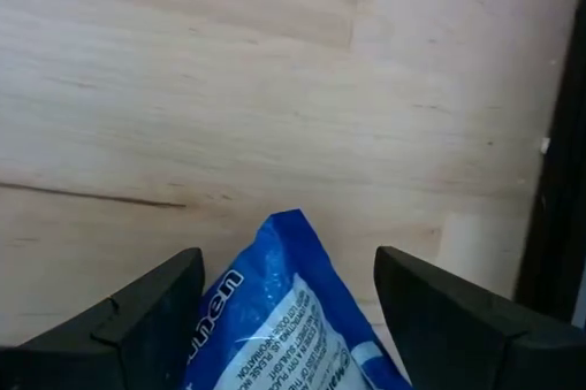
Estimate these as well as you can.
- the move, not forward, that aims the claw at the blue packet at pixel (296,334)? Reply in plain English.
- The move is 0.2 centimeters left and 0.5 centimeters down.
